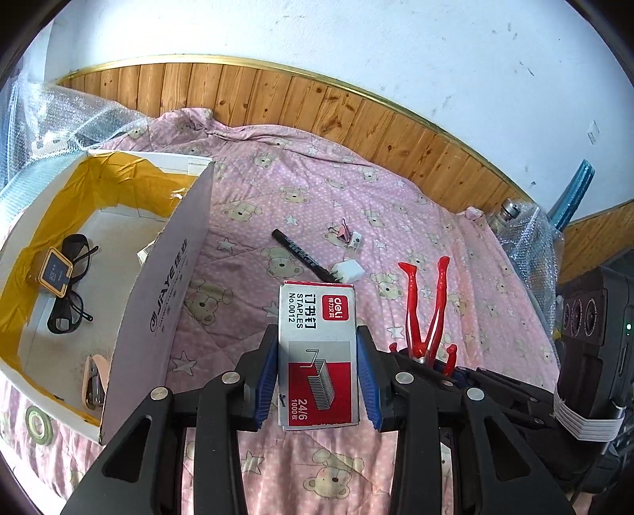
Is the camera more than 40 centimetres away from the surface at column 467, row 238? Yes.
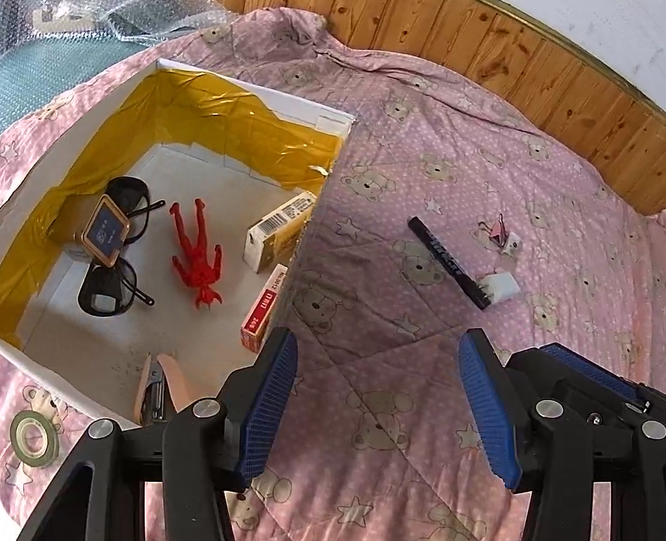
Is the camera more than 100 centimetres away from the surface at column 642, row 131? No.
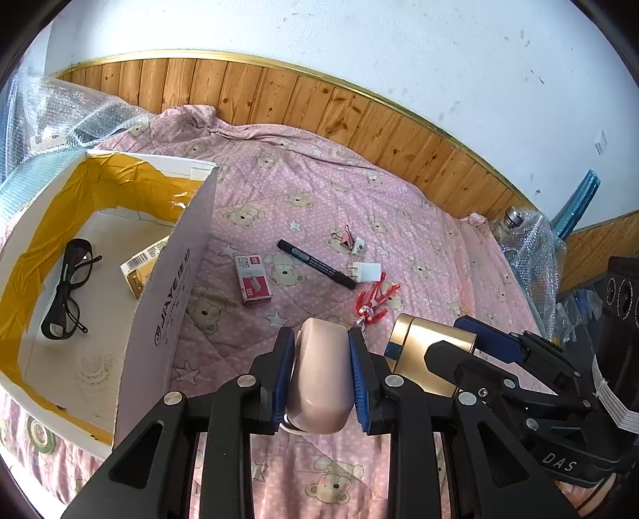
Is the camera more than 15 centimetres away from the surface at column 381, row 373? No.
